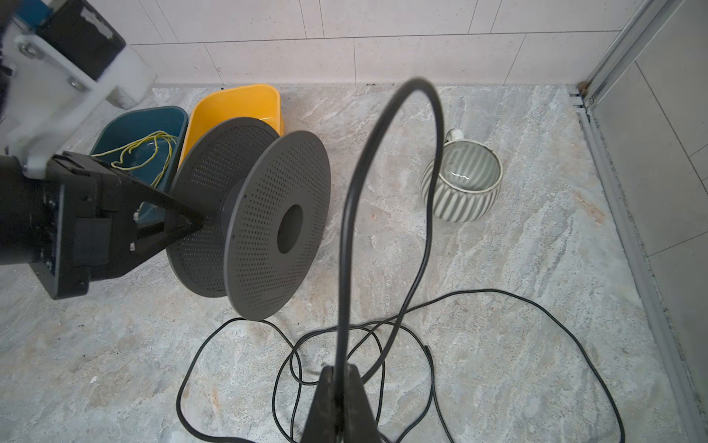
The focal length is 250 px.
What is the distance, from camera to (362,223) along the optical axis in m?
0.39

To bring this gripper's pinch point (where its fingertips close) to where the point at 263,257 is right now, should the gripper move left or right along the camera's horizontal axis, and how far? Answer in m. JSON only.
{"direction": "left", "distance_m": 0.066}

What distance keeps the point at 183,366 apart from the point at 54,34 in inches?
13.10

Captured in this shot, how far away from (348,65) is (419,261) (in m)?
0.43

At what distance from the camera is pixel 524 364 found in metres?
0.29

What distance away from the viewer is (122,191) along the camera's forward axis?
6.05 inches

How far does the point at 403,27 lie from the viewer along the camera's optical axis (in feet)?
1.52

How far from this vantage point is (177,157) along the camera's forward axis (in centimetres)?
41.2

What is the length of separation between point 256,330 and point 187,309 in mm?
112

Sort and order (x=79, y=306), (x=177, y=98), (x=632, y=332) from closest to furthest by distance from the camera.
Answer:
(x=632, y=332) → (x=79, y=306) → (x=177, y=98)

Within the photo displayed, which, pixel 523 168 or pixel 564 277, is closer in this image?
pixel 564 277

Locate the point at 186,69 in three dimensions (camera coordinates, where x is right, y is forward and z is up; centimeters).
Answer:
(-37.3, 60.4, 38.4)

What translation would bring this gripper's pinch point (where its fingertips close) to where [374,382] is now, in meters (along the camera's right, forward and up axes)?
(0.042, 0.205, -0.112)

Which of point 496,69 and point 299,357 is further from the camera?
point 496,69

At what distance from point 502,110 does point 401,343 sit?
1.435ft

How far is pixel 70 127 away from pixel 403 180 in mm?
380

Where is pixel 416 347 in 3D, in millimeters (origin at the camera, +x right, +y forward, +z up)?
(95, 311, -127)

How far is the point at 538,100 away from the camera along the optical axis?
462 mm

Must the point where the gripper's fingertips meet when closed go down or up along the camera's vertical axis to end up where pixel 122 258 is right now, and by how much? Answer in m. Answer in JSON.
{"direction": "up", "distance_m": 0.038}

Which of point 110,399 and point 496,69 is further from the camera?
point 496,69

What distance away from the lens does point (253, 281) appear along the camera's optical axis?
20.9cm

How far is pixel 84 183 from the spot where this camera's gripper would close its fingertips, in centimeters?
15.9

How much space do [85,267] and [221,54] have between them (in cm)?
59.5

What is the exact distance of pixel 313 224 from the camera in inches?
10.98

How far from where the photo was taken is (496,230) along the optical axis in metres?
0.36

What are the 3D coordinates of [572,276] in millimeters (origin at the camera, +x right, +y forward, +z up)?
(305, 327, -47)

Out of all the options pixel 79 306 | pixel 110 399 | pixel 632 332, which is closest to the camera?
pixel 632 332
